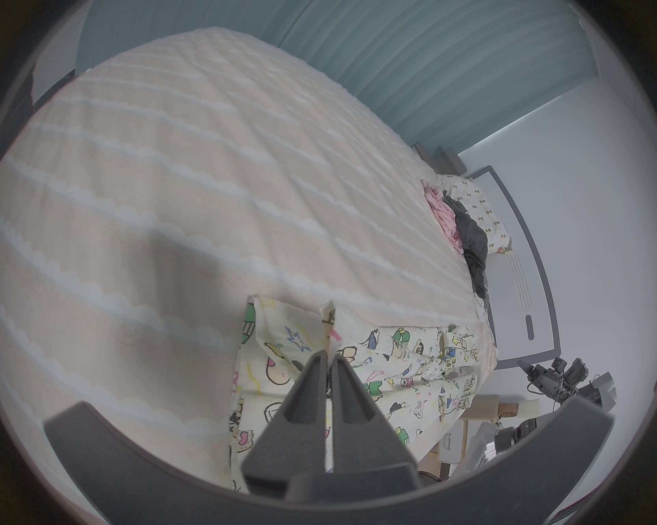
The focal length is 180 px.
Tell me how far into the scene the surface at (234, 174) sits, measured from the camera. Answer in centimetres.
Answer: It's about 19cm away.
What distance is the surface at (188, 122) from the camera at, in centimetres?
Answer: Somewhere near 16cm.
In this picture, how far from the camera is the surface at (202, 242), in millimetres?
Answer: Maybe 147mm.
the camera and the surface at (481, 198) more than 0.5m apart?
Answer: Yes.
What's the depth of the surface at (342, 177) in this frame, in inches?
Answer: 13in from the camera.
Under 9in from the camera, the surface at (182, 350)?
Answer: Yes.
